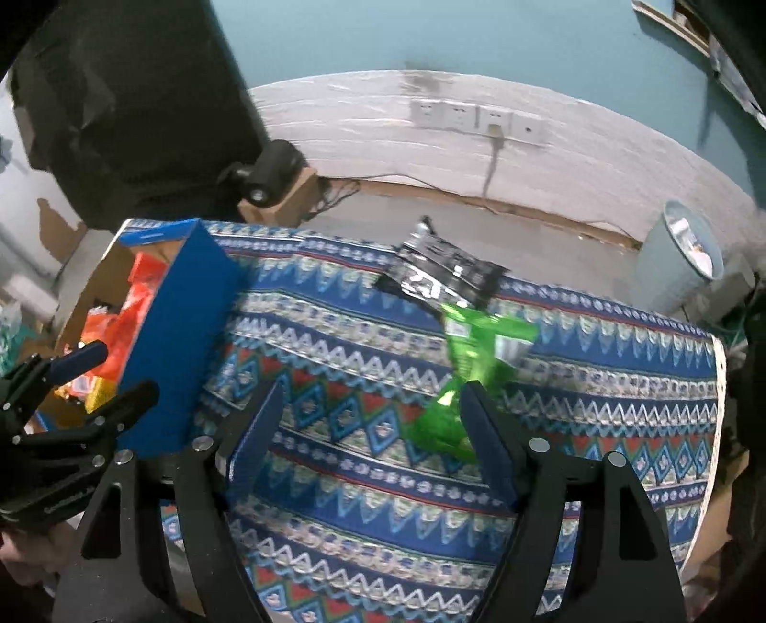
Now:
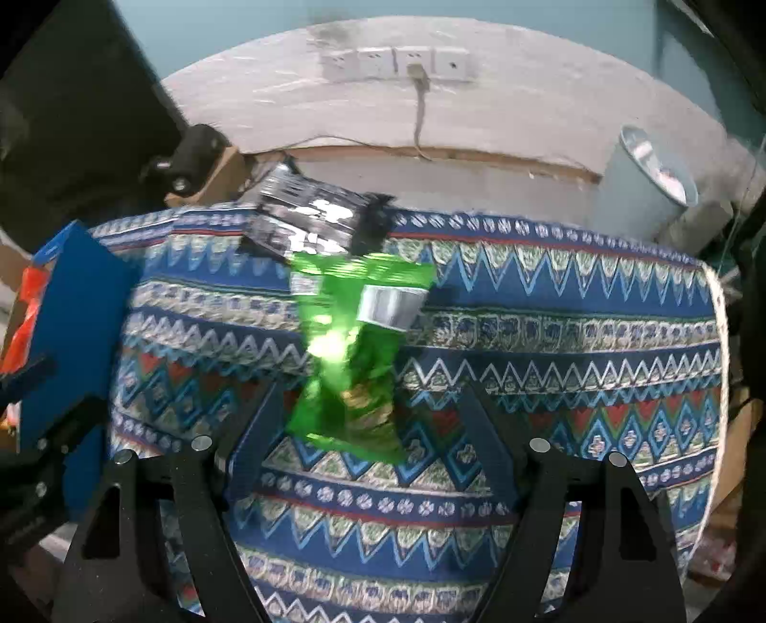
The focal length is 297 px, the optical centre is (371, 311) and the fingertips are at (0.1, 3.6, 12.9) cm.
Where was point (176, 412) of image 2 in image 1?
[294, 412]
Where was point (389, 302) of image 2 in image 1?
[510, 348]
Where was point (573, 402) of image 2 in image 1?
[604, 431]
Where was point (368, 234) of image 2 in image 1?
[484, 293]
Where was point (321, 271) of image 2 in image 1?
[467, 320]
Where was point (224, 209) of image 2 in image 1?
[355, 244]
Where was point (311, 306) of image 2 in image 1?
[463, 344]
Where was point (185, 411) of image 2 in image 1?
[305, 412]
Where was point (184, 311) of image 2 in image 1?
[313, 326]
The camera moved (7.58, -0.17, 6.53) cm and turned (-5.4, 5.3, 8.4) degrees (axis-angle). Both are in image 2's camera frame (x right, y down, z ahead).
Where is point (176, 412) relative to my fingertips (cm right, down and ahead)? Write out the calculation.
Match in image 1: (294, 412)
Lens distortion: too large to triangulate
Depth by eye ≈ 19.3 cm
Right of the camera ≈ -15.9 cm
Down from the camera ≈ 8.2 cm
From the fingertips = (right, down, depth) - fingertips = (-15.9, 8.2, 19.3) - (0.1, 3.6, 12.9) = (-16.0, 4.6, 6.4) cm
Between the fingers? no
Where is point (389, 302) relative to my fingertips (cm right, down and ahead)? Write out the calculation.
Match in image 1: (510, 348)
Lens distortion: too large to triangulate
Depth by eye ≈ 14.2 cm
Right of the camera = (x - centre x) · depth / focal length = (389 - 371) · 14.2 / 297 = 0.9 cm
Down from the camera = (y - centre y) · depth / focal length = (302 - 311) · 14.2 / 297 = -0.4 cm
From the fingertips = (right, down, depth) - fingertips = (0.9, -0.4, 14.2) - (0.1, 3.6, 12.9) = (0.8, -4.0, 1.3) cm
Between the fingers? no
